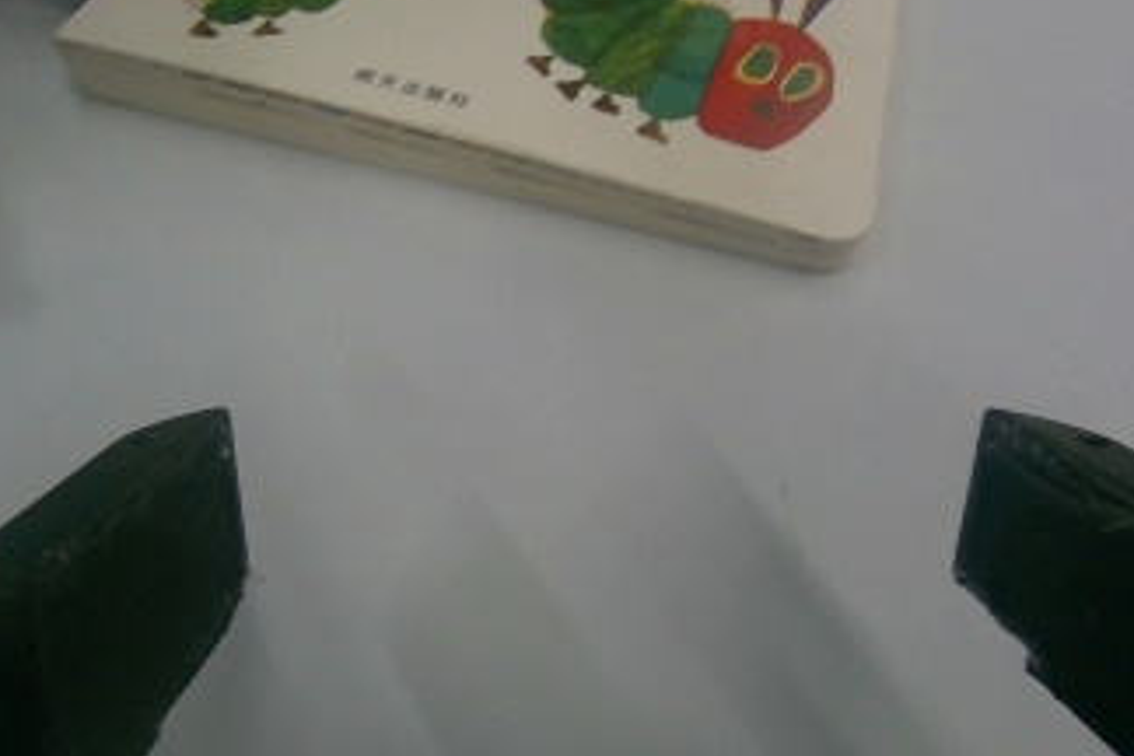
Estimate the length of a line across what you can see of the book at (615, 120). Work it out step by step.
Physical span ≈ 15.3 cm
Edges: (194, 120), (883, 120)
Apparent span = 883 − 194 = 689 px
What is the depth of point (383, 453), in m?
0.134
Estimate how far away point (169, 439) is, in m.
0.079
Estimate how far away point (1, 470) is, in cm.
13.2
